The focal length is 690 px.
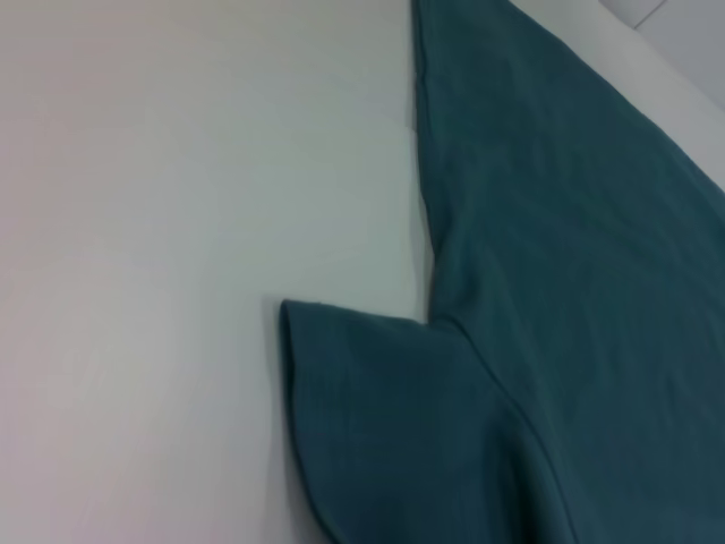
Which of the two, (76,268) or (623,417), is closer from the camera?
(76,268)

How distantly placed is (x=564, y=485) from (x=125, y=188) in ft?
0.634

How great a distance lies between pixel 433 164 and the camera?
362mm

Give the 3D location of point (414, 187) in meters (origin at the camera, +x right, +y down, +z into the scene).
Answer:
(0.029, -0.043, 0.338)

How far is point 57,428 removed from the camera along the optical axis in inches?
6.52

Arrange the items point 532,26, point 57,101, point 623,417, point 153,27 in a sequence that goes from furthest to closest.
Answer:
point 532,26
point 623,417
point 153,27
point 57,101

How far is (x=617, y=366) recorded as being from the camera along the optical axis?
0.359m

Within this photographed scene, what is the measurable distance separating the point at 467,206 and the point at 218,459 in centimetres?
21.0

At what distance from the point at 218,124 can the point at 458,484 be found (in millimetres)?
161

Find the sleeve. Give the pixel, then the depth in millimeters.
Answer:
(385, 421), 233 millimeters

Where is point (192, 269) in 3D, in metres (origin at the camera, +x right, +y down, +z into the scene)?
(-0.052, -0.002, 0.220)

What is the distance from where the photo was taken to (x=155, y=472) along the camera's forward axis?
0.175 meters

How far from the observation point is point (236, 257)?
0.235 meters

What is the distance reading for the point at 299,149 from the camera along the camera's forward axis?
29.5 centimetres

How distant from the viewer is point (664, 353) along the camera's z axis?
15.91 inches

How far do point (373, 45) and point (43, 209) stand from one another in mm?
252

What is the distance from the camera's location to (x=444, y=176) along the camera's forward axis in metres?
0.360

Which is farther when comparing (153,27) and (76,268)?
(153,27)
